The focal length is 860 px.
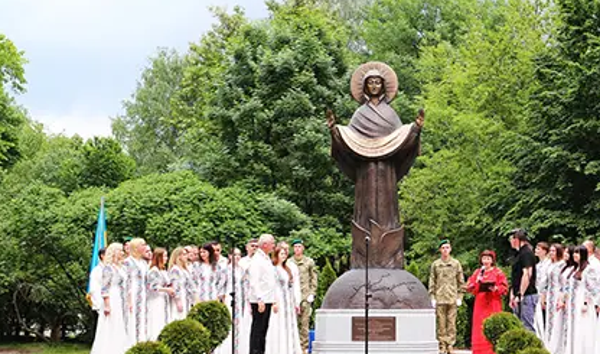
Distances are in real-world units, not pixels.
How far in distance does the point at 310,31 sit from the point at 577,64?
12.0m

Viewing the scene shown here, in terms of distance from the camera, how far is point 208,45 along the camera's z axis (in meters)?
41.7

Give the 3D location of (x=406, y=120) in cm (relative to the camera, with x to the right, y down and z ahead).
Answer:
(410, -218, 3311)

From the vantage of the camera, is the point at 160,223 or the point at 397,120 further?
the point at 160,223

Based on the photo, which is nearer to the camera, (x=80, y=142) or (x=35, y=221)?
(x=35, y=221)

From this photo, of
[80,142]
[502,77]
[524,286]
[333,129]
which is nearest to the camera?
[524,286]

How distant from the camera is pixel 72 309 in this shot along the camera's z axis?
3354 centimetres

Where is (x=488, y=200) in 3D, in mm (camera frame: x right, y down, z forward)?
(5617, 687, 25308)

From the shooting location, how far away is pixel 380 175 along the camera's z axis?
674 inches

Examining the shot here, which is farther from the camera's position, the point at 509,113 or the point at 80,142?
the point at 80,142

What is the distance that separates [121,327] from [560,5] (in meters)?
17.4

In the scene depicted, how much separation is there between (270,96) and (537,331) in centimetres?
1810

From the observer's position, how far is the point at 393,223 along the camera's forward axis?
17.1 meters

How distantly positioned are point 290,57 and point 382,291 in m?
16.3

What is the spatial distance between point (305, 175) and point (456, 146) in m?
5.38

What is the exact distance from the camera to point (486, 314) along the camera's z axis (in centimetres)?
1497

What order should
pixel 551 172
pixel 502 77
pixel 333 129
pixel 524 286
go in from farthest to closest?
pixel 502 77
pixel 551 172
pixel 333 129
pixel 524 286

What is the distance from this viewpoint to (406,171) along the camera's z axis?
17.5 m

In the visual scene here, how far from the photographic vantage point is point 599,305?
13318mm

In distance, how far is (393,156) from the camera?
56.1 feet

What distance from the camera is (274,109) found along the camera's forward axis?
30.8m

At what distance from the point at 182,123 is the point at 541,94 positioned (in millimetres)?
22016

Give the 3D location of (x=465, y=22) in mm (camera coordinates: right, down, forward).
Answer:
(7681, -7191, 39639)
